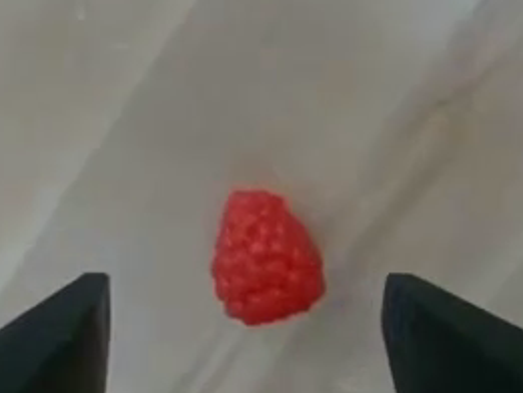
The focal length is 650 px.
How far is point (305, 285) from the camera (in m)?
0.136
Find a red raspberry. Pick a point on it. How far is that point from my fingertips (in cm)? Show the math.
Where the fingertips would meet: at (261, 307), depth ≈ 11.0 cm
Red raspberry: at (269, 281), depth ≈ 13.4 cm
Ahead = object depth - fingertip depth = 13.4 - 11.0 = 2.4 cm
Right of the fingertips ≈ 0.4 cm
Down from the fingertips ≈ -0.1 cm
Distance = √(ahead² + right² + down²) = √(2.4² + 0.4² + (-0.1)²) = 2.4 cm
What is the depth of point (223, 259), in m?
0.137
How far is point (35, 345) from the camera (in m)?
0.076
